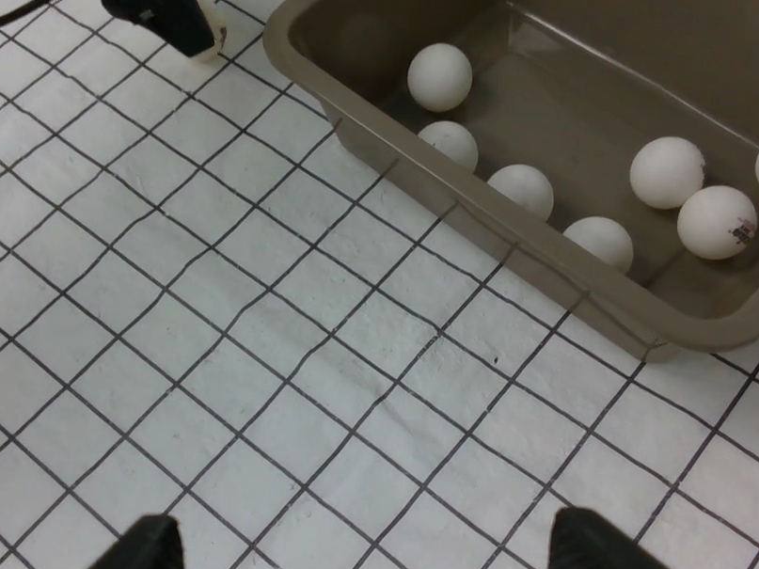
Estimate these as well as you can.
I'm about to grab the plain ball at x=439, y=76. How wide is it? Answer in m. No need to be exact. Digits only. 0.04
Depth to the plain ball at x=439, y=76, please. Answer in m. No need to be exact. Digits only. 0.52
